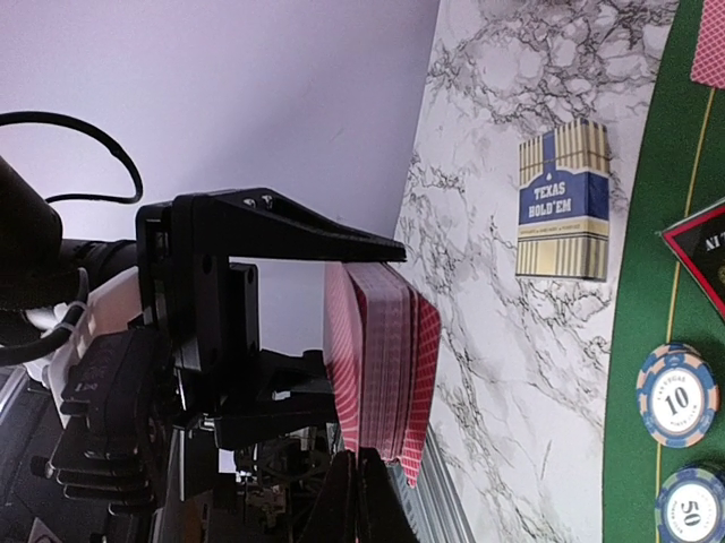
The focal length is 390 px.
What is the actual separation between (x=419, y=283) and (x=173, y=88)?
0.431m

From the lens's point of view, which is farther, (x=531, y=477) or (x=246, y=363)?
(x=531, y=477)

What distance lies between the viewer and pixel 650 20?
0.447 feet

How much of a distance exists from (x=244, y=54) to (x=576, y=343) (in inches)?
20.25

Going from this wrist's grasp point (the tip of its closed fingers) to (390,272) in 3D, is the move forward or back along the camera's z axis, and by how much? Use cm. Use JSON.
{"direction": "forward", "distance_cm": 3.7}

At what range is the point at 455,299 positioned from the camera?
14.35 inches

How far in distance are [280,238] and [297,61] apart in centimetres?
44.7

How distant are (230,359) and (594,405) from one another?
0.196 meters

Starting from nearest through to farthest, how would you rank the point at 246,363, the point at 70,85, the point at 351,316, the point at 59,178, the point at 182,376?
the point at 351,316 → the point at 182,376 → the point at 246,363 → the point at 70,85 → the point at 59,178

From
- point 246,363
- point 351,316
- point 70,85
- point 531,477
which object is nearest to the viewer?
point 351,316

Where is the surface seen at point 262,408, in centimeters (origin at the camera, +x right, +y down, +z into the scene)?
(-3.9, 6.0, 15.6)

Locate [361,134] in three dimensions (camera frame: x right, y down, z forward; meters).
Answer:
(0.012, -0.195, 0.545)

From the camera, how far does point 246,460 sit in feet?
8.706

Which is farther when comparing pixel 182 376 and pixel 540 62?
pixel 540 62

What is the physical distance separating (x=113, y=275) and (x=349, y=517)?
0.475 ft

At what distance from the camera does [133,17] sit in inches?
16.15

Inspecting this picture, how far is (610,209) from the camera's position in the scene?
0.181m

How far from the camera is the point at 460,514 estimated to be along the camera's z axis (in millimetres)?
295

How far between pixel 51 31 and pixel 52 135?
168mm

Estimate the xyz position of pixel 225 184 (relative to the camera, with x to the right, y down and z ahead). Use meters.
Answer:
(-0.191, -0.125, 0.557)

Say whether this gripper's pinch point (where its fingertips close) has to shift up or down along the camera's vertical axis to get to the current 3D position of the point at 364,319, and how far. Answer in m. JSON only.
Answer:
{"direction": "up", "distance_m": 0.037}

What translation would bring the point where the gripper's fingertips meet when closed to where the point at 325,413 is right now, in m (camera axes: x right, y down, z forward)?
(-0.013, 0.010, 0.064)

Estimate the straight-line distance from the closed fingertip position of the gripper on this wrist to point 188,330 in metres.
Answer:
0.083

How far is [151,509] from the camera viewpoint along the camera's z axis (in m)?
0.072

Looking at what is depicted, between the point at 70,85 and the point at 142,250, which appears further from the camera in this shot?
the point at 70,85

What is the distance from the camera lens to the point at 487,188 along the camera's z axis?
319mm

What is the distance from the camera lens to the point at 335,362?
15.5 cm
